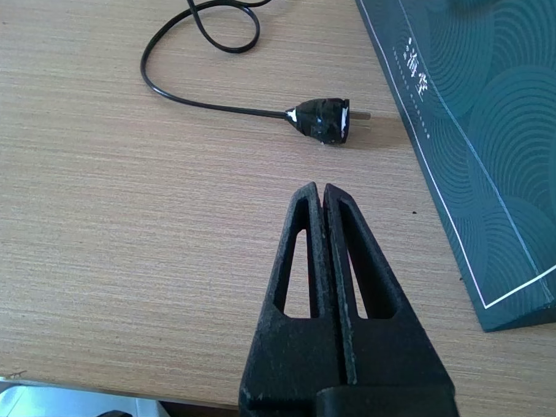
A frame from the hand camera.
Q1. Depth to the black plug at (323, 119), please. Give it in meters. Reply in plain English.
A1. The depth of the black plug at (323, 119) is 0.258 meters.

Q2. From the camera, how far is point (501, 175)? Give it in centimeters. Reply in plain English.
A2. Along the camera's viewing axis, point (501, 175) is 18.2 centimeters out.

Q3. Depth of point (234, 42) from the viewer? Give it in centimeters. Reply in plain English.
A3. The estimated depth of point (234, 42) from the camera is 32.3 centimeters.

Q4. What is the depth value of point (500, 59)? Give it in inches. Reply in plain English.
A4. Measured from the camera, point (500, 59) is 6.7 inches away.

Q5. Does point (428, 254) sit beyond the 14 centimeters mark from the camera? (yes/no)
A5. Yes

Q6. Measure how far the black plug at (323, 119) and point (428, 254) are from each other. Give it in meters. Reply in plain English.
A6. The estimated distance from point (428, 254) to the black plug at (323, 119) is 0.108 meters.

